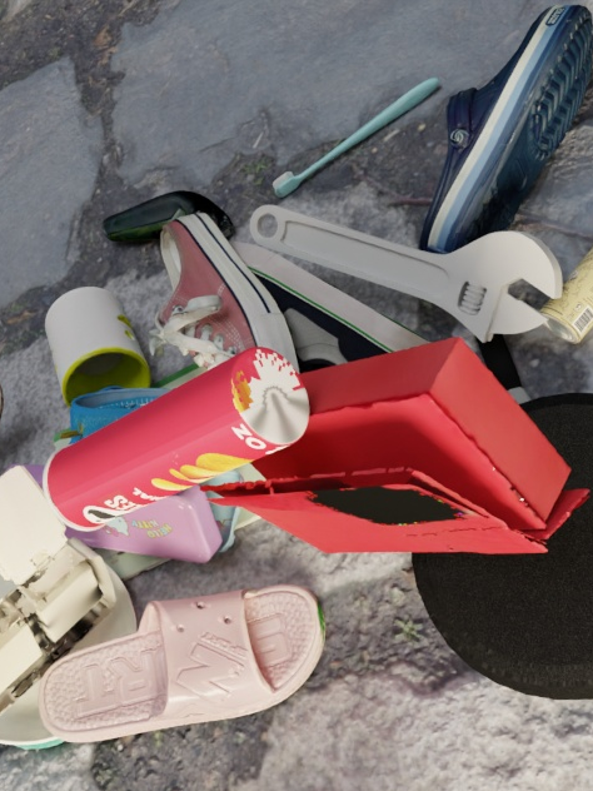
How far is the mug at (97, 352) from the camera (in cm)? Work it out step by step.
Opposite edges: (81, 287), (107, 388)
Real size parallel to the image plane ≈ 9.8 cm
Size in pixels = sqrt((107 - 81)^2 + (388 - 287)^2) = 104 px
Focal length ≈ 1150 px
Depth = focal length * real size / size in pixels = 1150 * 9.8 / 104 = 108.4 cm
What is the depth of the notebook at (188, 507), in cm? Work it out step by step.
Opposite edges: (70, 415), (306, 415)
Real size parallel to the image plane ≈ 21.2 cm
Size in pixels = 306 - 70 = 236 px
Depth = focal length * real size / size in pixels = 1150 * 21.2 / 236 = 103.3 cm
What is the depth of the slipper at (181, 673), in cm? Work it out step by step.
Opposite edges: (40, 686), (324, 637)
Real size parallel to the image plane ≈ 22.4 cm
Size in pixels = sqrt((324 - 40)^2 + (686 - 637)^2) = 288 px
Depth = focal length * real size / size in pixels = 1150 * 22.4 / 288 = 89.4 cm
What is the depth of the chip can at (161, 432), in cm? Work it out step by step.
Opposite edges: (53, 507), (300, 378)
Real size parallel to the image plane ≈ 19.6 cm
Size in pixels = sqrt((300 - 53)^2 + (507 - 378)^2) = 279 px
Depth = focal length * real size / size in pixels = 1150 * 19.6 / 279 = 80.8 cm
